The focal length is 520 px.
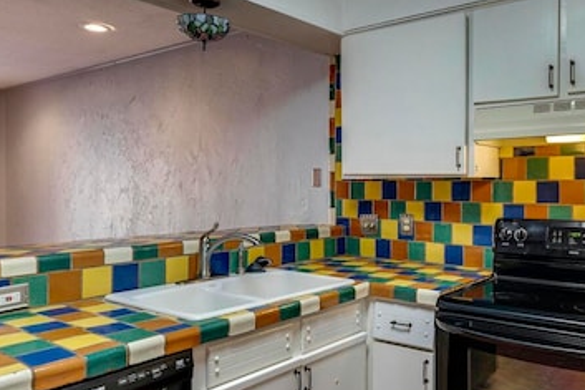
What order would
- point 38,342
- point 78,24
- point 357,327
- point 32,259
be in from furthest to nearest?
point 78,24, point 357,327, point 32,259, point 38,342

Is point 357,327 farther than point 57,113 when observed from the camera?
No

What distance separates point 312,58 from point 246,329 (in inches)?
71.3

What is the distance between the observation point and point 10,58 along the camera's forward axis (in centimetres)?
449

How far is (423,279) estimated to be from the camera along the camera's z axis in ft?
6.78

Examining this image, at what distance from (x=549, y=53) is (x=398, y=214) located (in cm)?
108

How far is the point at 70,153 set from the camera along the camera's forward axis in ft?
16.5

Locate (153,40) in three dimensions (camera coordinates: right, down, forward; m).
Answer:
(-0.95, -1.08, 3.77)

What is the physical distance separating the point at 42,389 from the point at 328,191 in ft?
6.12

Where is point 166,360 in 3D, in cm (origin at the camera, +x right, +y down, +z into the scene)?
(-32, 43, 143)

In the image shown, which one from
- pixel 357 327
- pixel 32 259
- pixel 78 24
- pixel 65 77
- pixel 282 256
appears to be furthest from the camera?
pixel 65 77

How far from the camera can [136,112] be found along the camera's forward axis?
14.1 feet

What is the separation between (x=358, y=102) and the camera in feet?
8.04

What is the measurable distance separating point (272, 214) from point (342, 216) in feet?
1.77

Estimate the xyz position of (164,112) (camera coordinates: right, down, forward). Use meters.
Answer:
(-0.93, -0.62, 4.04)

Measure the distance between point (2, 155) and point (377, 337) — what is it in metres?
5.41

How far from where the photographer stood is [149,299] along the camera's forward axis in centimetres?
194

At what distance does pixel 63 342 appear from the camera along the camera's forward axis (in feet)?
4.51

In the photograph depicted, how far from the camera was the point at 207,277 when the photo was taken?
213cm

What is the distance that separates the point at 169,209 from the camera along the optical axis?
13.1 ft

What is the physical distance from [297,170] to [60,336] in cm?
178

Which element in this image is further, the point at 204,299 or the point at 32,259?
the point at 204,299
